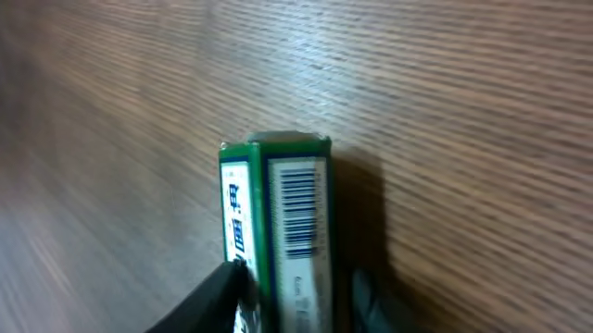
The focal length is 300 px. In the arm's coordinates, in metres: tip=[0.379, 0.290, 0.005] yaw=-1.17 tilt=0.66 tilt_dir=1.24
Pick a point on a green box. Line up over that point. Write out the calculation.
Green box: at (279, 232)
Going straight down, the gripper lands at: (292, 275)
Gap right in the image ~ 0.006 m (as if seen from straight overhead; perspective puts the point's pixel left of the landing spot)
Gap up in the image ~ 0.018 m
Image right, in the arm's axes = (cos(yaw), sin(yaw)) = (cos(-1.17), sin(-1.17)) = (0.390, -0.921)
Image up, in the arm's axes = (-sin(yaw), cos(yaw)) = (0.921, 0.390)
Move = gap right * image right + gap up * image up = 0.006 * (0.390, -0.921) + 0.018 * (0.921, 0.390) = (0.019, 0.001) m
New position = tip + move = (0.379, 0.290) + (0.019, 0.001) = (0.398, 0.291) m
Distance to move = sqrt(0.019**2 + 0.001**2) = 0.019 m
Lined up to begin with (within 0.02 m)? 0.019 < 0.02, so yes
